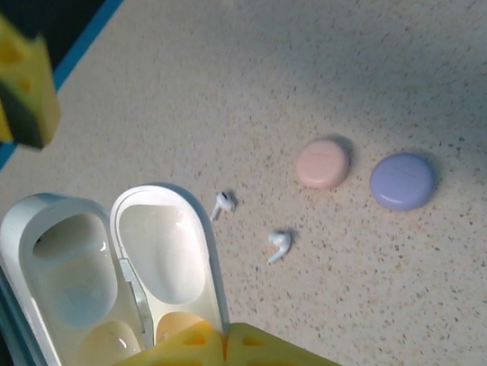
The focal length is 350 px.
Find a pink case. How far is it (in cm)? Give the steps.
Position in the image: (321, 162)
Edges: (295, 163), (350, 163)
Apparent span = 350 - 295 = 55 px
Real span ≈ 4.9 cm
Distance = focal length × real span / apparent span = 350 × 4.9 / 55 = 31.2 cm
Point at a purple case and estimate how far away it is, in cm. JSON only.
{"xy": [403, 181], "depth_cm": 28.2}
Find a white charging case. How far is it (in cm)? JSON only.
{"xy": [161, 248], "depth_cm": 9.4}
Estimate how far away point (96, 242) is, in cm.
10.7
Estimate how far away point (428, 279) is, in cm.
26.9
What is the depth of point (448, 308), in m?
0.257
